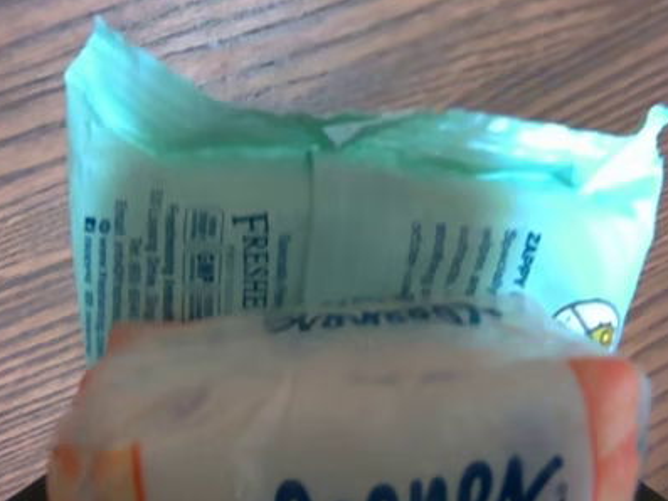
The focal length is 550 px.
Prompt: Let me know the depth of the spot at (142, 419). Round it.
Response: 0.06 meters

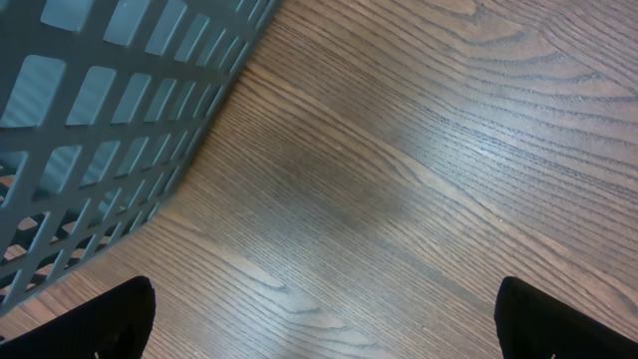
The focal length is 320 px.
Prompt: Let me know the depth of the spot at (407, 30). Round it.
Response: 0.25 meters

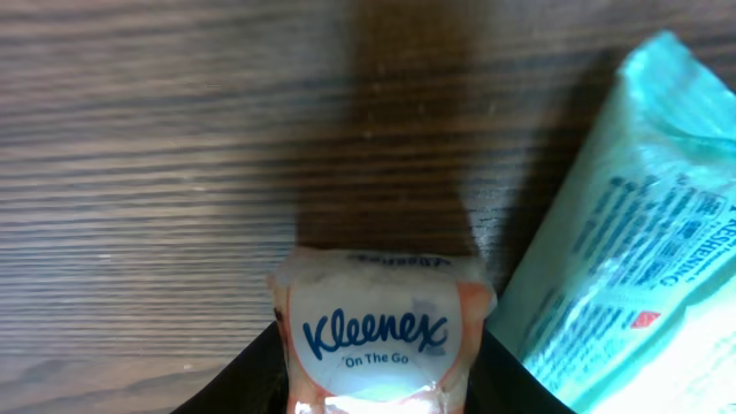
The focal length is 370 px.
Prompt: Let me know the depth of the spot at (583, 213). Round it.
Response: 0.08 meters

